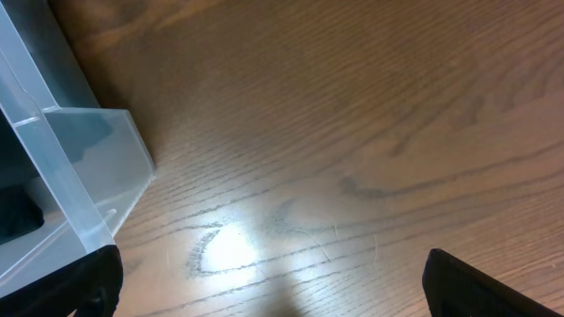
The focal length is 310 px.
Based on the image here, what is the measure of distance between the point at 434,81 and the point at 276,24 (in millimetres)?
145

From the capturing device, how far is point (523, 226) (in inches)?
12.27

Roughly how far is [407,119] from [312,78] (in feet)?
0.31

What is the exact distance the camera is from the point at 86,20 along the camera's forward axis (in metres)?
0.24

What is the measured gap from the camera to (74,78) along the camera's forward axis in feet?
0.78

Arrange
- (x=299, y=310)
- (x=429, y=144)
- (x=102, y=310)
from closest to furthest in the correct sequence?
(x=102, y=310), (x=429, y=144), (x=299, y=310)

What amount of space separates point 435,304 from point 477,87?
0.25 m

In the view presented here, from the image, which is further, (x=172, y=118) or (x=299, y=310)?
(x=299, y=310)

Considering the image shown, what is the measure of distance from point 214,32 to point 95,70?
0.342 feet

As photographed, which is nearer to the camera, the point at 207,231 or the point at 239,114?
the point at 239,114

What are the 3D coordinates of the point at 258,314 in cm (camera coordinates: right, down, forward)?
(-2.5, 16.3, 31.5)

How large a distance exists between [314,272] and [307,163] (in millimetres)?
114

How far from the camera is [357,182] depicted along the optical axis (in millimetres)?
287

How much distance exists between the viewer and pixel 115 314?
0.997 ft

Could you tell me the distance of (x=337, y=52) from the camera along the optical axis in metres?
0.26

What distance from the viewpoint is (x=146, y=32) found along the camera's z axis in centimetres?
24.4

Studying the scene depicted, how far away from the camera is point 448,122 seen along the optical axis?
280mm

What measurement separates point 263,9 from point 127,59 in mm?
119

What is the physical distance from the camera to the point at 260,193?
0.28m

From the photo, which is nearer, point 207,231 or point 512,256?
point 207,231

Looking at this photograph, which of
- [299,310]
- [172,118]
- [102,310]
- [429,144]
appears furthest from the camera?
[299,310]

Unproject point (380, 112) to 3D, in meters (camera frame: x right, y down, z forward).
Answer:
(0.087, -0.041, 0.273)

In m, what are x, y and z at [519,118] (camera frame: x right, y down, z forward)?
(0.217, -0.037, 0.283)
